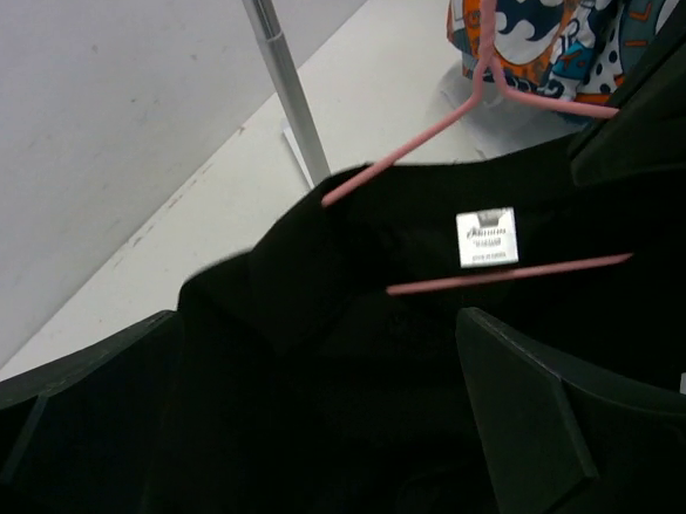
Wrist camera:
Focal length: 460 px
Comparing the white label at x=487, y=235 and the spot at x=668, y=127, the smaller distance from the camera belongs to the spot at x=668, y=127.
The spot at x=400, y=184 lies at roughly 27 cm from the camera.
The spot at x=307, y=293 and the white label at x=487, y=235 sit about 11 cm from each other.
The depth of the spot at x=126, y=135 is 58 cm.
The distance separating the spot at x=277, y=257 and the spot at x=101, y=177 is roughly 44 cm.
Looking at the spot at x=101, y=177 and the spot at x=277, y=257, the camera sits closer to the spot at x=277, y=257.
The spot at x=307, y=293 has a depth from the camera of 26 cm.
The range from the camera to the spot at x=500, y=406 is 11 cm.
